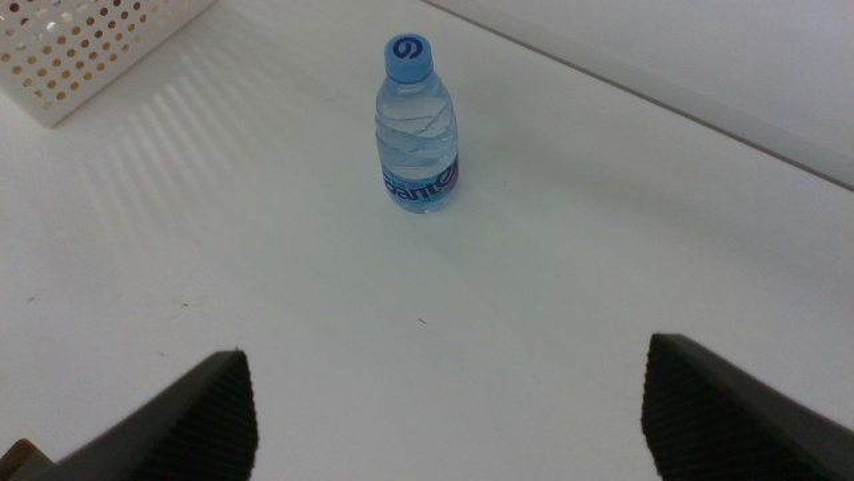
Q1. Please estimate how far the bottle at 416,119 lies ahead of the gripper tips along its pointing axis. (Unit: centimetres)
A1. 34.6cm

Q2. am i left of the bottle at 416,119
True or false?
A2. False

